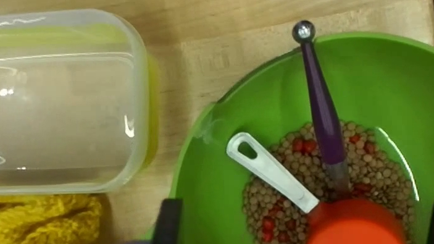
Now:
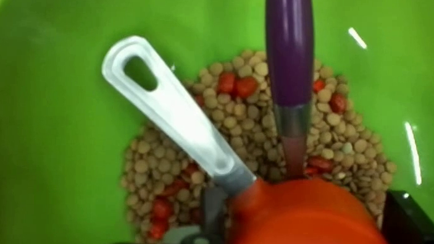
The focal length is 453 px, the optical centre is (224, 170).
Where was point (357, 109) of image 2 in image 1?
[382, 149]
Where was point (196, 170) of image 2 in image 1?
[285, 199]
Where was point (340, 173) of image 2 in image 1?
[375, 192]
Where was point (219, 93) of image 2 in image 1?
[294, 152]
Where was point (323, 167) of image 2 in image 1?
[364, 189]
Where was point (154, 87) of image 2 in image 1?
[255, 157]
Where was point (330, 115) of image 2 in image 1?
[365, 156]
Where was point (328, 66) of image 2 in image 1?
[360, 126]
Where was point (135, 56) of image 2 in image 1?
[243, 142]
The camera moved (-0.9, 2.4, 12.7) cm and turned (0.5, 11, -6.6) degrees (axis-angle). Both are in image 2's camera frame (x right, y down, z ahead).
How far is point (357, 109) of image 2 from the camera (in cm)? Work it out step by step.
Match in image 1: (382, 149)
Lens distortion: small
Without the rotation = (382, 149) rotated by (-0.5, -11, 6.6) degrees = (291, 166)
Parallax in x = 291 - 357 = -66 px
Pixels from centre = 291 - 224 = 67 px
Depth = (focal length * move right - pixels from centre * move ahead) / parallax = (453 * (-0.9) - 67 * 12.7) / (-66) = (-407.7 - 850.9) / (-66) = -1258.6 / (-66) = 19.1 cm
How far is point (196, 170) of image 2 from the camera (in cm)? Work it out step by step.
Match in image 1: (285, 199)
Lens distortion: small
Without the rotation = (285, 199) rotated by (-0.5, -11, 6.6) degrees = (194, 205)
Parallax in y = 205 - 170 = 35 px
Pixels from centre = 205 - 170 = 35 px
Depth = (focal length * move down - pixels from centre * move ahead) / parallax = (453 * 2.4 - 35 * 12.7) / 35 = (1087.2 - 444.5) / 35 = 642.7 / 35 = 18.4 cm
